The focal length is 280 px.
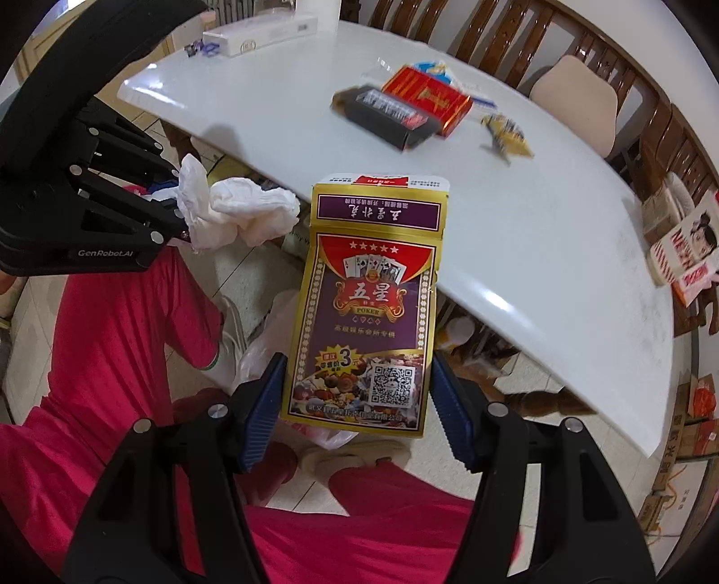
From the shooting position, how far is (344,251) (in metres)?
0.120

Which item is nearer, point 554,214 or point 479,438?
point 479,438

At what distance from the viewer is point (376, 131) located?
23.0 cm

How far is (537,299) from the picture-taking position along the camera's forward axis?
0.195m

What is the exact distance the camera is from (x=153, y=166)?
0.111m

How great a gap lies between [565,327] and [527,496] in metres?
0.801

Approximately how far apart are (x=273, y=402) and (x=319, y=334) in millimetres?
33

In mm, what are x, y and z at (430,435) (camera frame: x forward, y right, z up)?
(612, 177, -374)

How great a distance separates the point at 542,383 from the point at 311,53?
37.82 inches

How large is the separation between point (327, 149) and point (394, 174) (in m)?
0.064

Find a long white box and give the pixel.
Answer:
[265, 32]

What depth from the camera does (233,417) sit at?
72 millimetres

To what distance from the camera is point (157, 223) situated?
0.097m

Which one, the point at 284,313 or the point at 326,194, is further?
the point at 284,313

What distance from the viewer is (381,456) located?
51.7 centimetres

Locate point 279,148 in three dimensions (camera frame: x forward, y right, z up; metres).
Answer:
(0.220, -0.073, 0.126)

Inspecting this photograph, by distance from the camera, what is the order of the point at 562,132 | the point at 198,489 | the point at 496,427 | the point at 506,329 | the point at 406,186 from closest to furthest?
the point at 198,489 → the point at 496,427 → the point at 406,186 → the point at 506,329 → the point at 562,132

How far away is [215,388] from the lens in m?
0.559
